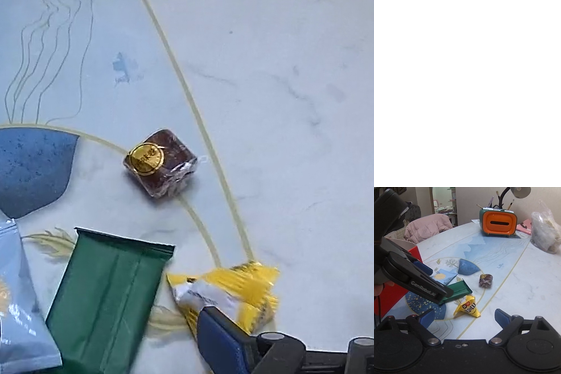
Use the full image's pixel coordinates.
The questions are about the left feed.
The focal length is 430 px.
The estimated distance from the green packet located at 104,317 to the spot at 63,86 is 17.5 cm.
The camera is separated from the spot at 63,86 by 29.5 cm.
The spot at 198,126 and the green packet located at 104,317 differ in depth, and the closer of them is the green packet located at 104,317.
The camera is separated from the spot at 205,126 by 29.5 cm.
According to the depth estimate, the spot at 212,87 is 31.8 cm from the camera.
